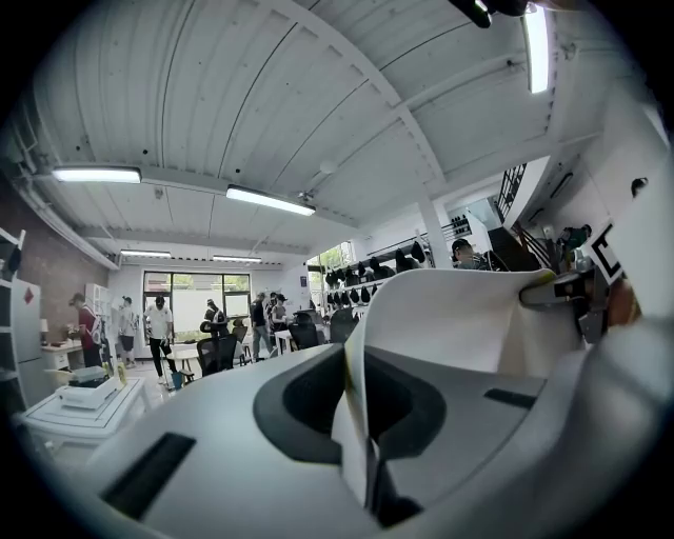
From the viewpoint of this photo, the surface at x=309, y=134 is 132.9cm away.
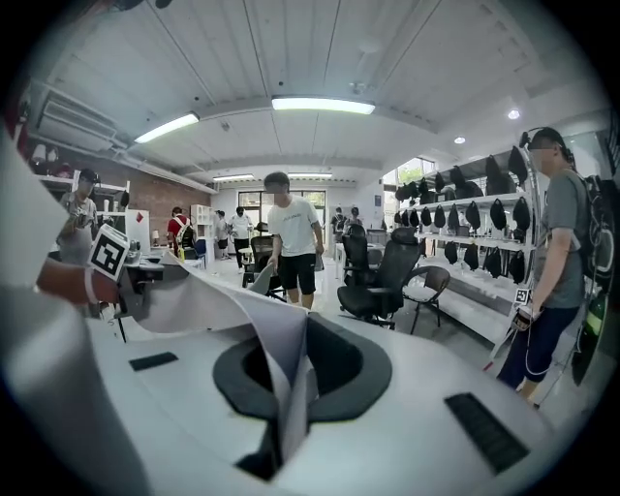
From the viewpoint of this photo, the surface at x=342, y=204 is 482.4cm away.
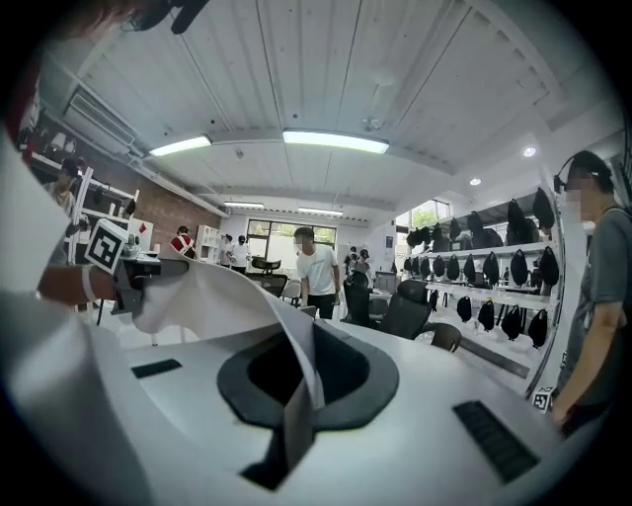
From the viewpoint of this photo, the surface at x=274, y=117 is 144.1cm away.
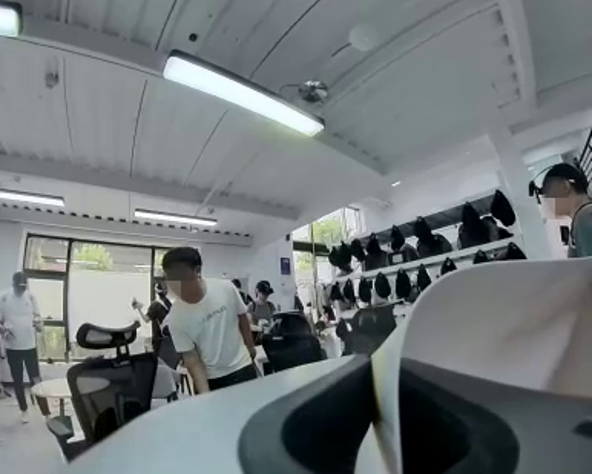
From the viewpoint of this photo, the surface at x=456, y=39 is 110.2cm away.
